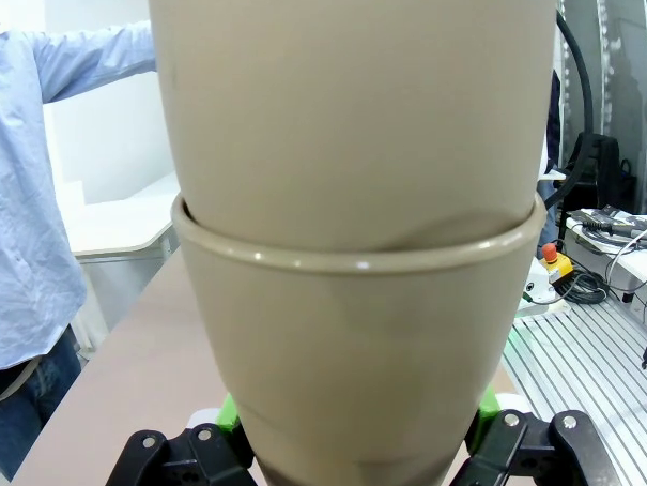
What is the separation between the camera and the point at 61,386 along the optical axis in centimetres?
57.4

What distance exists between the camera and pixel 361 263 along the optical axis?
0.057 metres

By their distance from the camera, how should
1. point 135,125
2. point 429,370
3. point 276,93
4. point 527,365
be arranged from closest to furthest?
1. point 276,93
2. point 429,370
3. point 527,365
4. point 135,125

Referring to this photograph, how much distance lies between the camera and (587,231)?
0.941m

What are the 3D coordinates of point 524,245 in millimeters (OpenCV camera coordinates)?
(36, 0, 63)

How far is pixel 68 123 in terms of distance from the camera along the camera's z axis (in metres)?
1.649

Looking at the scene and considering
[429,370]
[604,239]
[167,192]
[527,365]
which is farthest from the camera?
[167,192]

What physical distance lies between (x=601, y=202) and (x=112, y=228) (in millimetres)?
2785

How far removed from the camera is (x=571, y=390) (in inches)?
21.82

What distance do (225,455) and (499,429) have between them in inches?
2.93

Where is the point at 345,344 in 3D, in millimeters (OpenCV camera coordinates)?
(4, 17, 64)

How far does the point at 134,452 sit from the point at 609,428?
26.61 inches

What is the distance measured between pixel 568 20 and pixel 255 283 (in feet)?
14.017

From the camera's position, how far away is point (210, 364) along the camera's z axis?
51.3cm

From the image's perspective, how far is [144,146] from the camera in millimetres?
2518

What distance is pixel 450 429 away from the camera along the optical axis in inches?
3.35

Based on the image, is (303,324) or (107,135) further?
(107,135)

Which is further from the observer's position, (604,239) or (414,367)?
(604,239)

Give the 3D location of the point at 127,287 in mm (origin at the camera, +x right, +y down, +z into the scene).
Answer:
(-1158, 258, 2088)

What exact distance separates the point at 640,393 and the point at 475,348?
2.423 feet

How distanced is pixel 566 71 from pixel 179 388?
12.995 feet

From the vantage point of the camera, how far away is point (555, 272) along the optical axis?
2.782 ft

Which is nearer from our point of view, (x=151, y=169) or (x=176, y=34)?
(x=176, y=34)
